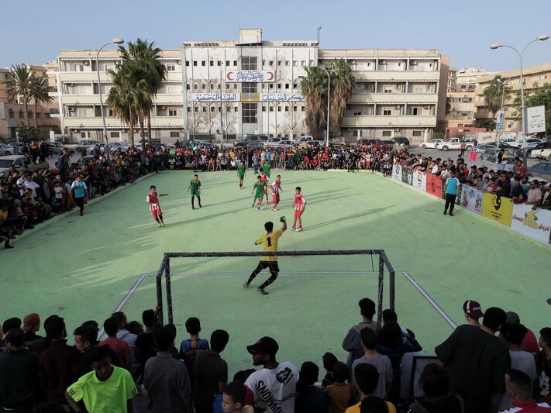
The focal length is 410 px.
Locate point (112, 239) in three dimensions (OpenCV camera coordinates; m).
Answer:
(-5.53, 1.11, 13.96)

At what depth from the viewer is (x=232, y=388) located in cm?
356

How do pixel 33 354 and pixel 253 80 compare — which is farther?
pixel 253 80

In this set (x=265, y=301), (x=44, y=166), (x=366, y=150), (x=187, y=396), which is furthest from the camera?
(x=366, y=150)

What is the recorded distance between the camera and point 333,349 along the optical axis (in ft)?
23.1

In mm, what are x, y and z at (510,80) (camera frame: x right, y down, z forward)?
(39994, -21531, 71651)

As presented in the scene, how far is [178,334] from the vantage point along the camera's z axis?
24.9 feet

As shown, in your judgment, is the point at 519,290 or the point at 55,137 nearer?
the point at 519,290

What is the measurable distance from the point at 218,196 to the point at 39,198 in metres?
8.60

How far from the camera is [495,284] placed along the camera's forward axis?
10.1m

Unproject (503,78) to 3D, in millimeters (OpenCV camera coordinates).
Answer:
(38737, -21757, 71496)

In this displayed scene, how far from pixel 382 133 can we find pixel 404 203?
152ft

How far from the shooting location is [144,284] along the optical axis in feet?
32.2

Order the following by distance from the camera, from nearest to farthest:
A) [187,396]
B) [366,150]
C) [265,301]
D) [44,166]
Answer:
[187,396] < [265,301] < [44,166] < [366,150]

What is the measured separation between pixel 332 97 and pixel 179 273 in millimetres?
51691

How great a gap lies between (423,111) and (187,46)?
120 feet

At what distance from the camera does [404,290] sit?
9698mm

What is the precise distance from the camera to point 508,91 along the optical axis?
62871 mm

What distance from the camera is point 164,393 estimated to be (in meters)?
4.20

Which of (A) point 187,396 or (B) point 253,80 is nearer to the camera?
(A) point 187,396

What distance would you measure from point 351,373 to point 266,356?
1.45 m

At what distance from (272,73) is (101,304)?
55.5 metres

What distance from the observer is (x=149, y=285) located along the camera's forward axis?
976 cm
